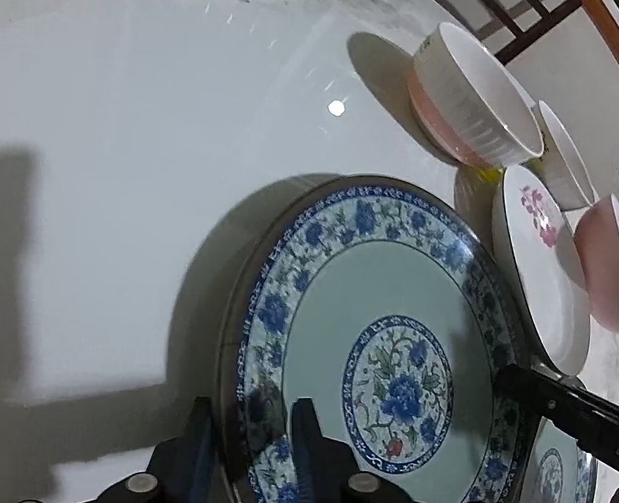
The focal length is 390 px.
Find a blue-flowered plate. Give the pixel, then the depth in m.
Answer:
(391, 375), 0.164 m

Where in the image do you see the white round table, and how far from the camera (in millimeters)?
(40, 93), 127 millimeters

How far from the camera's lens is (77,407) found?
0.323ft

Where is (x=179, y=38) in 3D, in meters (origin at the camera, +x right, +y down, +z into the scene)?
(-0.064, -0.118, 0.178)

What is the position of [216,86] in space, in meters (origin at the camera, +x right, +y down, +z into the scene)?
(-0.044, -0.084, 0.176)

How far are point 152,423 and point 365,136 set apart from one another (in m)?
0.189

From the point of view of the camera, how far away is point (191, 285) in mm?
135

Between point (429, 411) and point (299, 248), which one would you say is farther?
point (429, 411)

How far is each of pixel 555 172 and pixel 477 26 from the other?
3.161ft

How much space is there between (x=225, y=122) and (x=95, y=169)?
6.5 cm

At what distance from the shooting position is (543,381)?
0.175 m

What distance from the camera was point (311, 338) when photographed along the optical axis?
14.5cm

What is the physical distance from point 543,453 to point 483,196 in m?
0.205

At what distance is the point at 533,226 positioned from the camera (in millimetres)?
313

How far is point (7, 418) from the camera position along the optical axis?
8.4 cm

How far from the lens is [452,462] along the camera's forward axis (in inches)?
6.53

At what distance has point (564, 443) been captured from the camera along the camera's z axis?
25.0 cm

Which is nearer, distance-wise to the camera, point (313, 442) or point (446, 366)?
point (313, 442)

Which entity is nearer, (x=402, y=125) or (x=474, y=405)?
(x=474, y=405)
